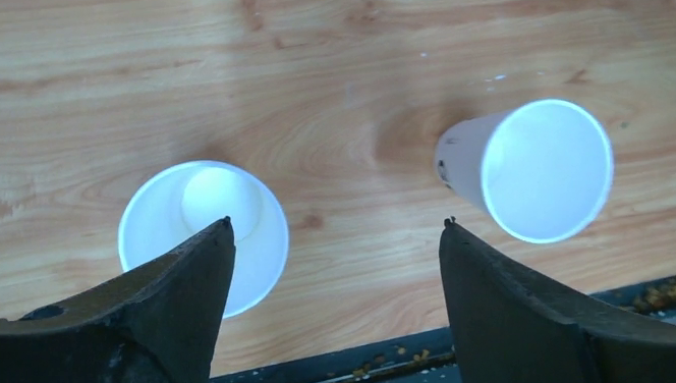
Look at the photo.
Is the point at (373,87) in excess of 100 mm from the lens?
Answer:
Yes
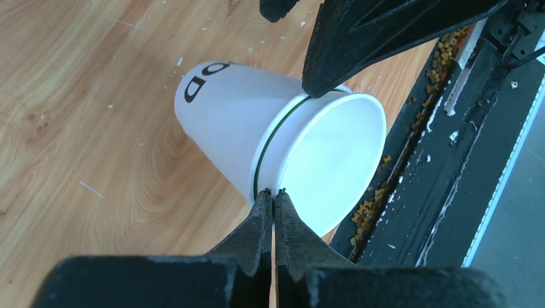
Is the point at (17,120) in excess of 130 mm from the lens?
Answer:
Yes
